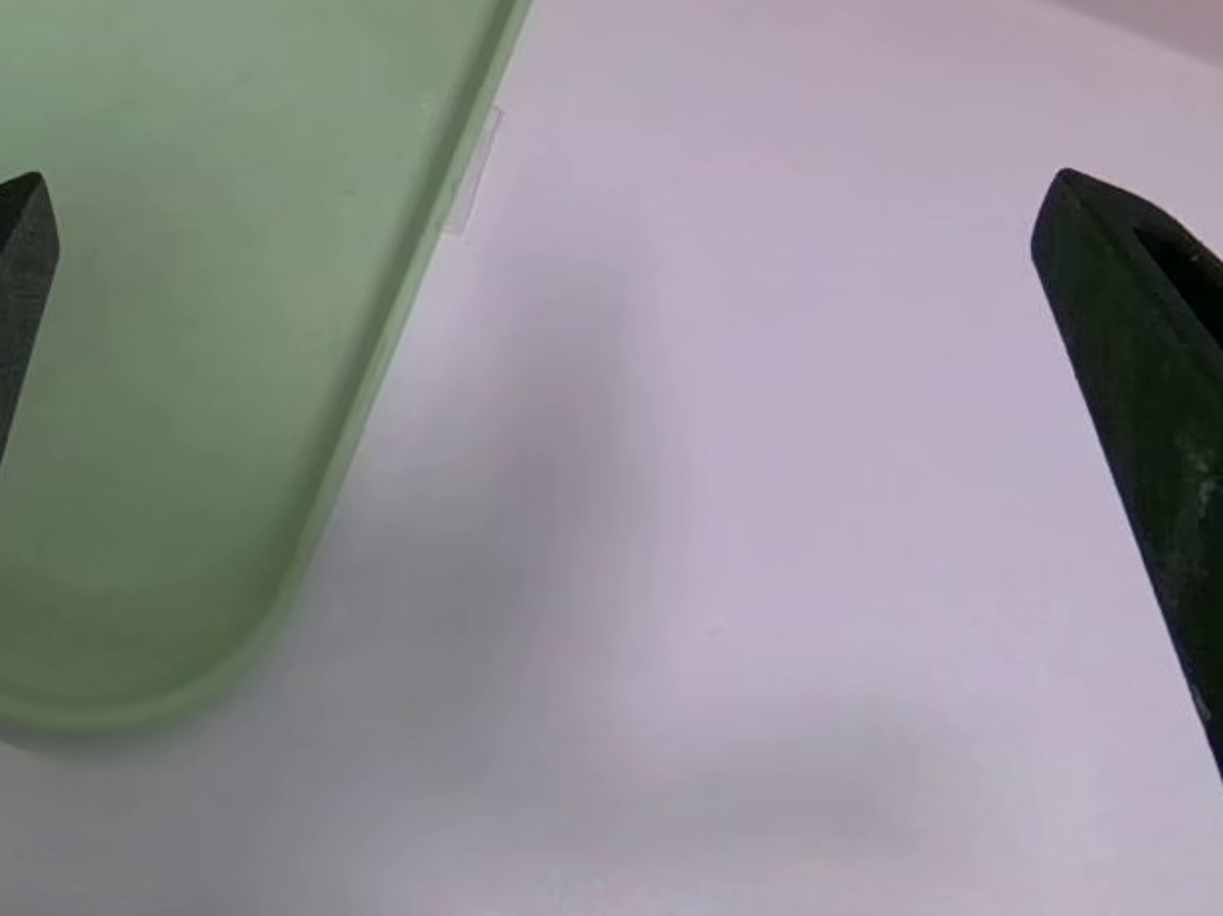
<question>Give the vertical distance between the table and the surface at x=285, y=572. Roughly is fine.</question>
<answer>0cm</answer>
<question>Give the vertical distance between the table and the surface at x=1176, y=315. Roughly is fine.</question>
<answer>14cm</answer>
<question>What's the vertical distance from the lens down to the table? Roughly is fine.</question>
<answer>22cm</answer>
